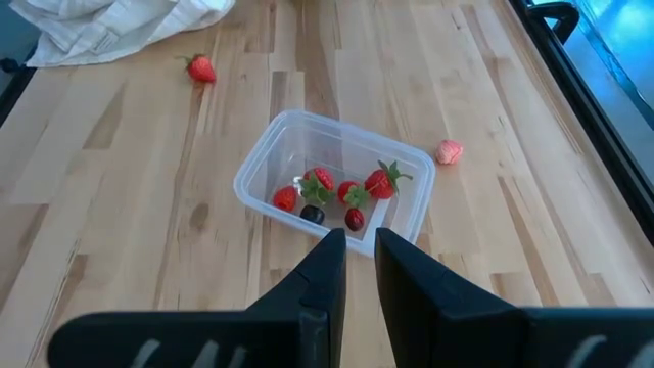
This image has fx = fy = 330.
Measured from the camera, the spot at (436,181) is 37.5 centimeters away.
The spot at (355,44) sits 49.6 centimeters from the camera.
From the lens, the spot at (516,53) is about 50.4 centimeters away.
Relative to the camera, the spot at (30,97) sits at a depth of 41.0 centimeters.
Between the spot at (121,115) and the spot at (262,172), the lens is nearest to the spot at (262,172).
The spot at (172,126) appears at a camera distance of 39.8 centimeters.
